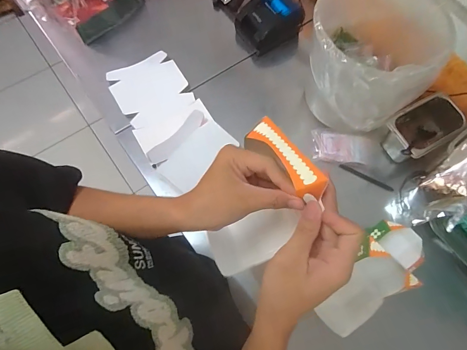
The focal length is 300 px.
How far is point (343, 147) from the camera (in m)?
0.72
